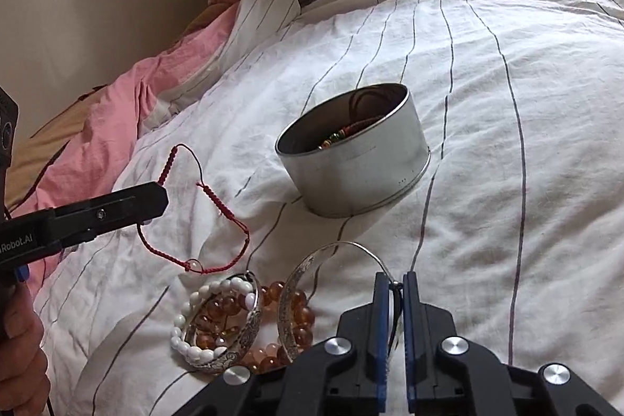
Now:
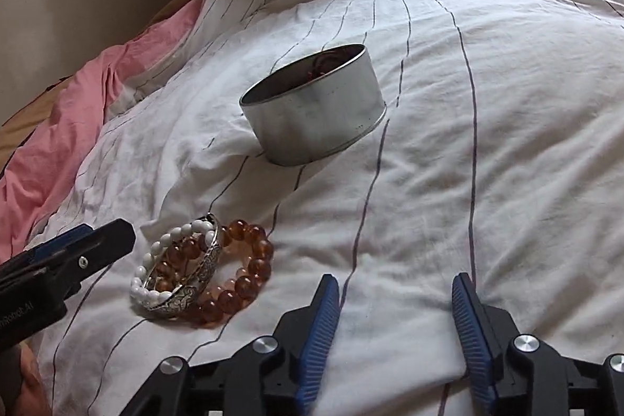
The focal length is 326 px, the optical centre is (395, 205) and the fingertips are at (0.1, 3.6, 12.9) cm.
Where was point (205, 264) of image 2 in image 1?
[247, 331]
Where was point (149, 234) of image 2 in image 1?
[187, 283]
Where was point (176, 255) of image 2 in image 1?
[215, 311]
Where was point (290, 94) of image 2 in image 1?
[329, 149]
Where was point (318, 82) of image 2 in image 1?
[358, 138]
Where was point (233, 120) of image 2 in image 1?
[270, 155]
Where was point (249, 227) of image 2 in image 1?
[289, 290]
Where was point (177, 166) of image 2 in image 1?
[213, 207]
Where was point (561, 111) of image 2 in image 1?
[612, 175]
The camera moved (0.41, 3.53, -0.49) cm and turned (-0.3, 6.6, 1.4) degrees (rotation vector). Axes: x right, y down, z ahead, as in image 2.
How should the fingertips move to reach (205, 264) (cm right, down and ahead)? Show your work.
Same point in image 1: (247, 331)
Lens distortion: too large to triangulate
Estimated depth ≈ 13.8 cm
Right of the camera ≈ -9.3 cm
Down from the camera ≈ 2.9 cm
Offset = (right, down, depth) − fingertips = (-9.3, 2.9, 13.8) − (0.1, 3.6, 12.9) = (-9.4, -0.7, 0.9) cm
Between the fingers? no
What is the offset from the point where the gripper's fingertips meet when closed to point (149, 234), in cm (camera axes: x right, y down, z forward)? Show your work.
Same point in image 1: (187, 283)
Lens distortion: too large to triangulate
Estimated depth ≈ 16.9 cm
Right of the camera ≈ -16.3 cm
Down from the camera ≈ 2.0 cm
Offset = (right, down, depth) − fingertips = (-16.3, 2.0, 16.9) − (0.1, 3.6, 12.9) = (-16.4, -1.6, 4.0) cm
Between the fingers? no
